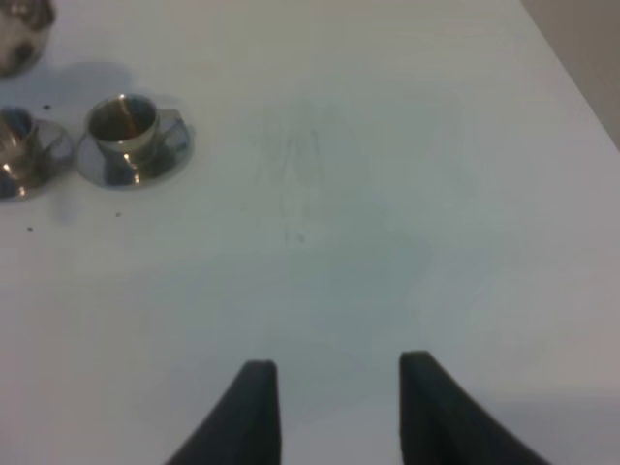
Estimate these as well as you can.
Q1. Need the left-right offset of the cups at (x=124, y=120) wrt the fingertips. Report lengths in cm.
A1. Left: 15.5 centimetres

Q2. Need depth of the cups at (x=124, y=120) from the camera. Report lengths in cm.
A2. About 48.7 centimetres

